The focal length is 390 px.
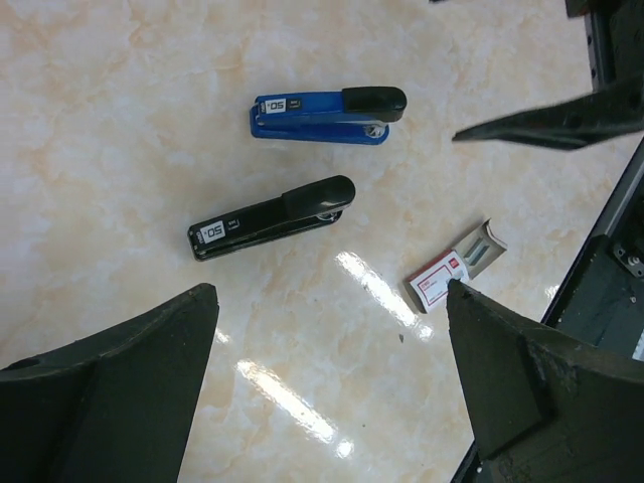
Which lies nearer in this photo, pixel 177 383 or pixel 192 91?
pixel 177 383

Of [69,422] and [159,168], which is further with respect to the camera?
[159,168]

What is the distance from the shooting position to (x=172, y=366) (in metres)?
0.109

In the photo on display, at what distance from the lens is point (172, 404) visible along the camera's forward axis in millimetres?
109

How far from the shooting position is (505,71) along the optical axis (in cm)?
52.8

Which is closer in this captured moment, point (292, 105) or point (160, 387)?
point (160, 387)

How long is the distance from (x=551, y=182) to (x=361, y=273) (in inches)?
12.05

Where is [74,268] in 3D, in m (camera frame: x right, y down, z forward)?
(-0.209, 0.022, 0.323)

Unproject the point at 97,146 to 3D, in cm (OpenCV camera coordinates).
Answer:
(-20.4, -8.5, 34.6)

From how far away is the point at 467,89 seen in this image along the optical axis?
19.68 inches

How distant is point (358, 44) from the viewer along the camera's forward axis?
1.502 feet

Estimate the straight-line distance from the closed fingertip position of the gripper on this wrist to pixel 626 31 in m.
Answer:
0.196

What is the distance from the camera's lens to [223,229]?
0.329 m

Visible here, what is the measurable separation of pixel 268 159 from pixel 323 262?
0.385 feet

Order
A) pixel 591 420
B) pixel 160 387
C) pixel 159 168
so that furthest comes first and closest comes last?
1. pixel 159 168
2. pixel 160 387
3. pixel 591 420

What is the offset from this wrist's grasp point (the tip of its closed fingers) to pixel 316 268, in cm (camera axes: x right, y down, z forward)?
(-1.2, 0.7, 24.2)

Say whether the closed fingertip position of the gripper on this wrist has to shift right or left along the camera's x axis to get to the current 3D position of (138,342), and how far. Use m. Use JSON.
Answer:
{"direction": "left", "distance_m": 0.045}

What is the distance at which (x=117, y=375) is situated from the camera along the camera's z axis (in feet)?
0.270

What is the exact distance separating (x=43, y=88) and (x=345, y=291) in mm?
329

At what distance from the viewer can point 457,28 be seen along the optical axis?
514 mm

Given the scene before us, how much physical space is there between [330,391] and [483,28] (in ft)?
1.660

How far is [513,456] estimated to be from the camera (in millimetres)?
93

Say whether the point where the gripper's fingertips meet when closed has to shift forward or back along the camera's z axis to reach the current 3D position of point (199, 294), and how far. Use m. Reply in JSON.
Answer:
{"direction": "back", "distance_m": 0.018}

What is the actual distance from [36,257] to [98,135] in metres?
0.117

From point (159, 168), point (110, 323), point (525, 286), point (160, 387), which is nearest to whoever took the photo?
point (160, 387)

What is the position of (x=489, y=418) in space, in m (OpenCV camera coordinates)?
(0.045, 0.048, 0.107)

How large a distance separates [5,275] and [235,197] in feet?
0.635
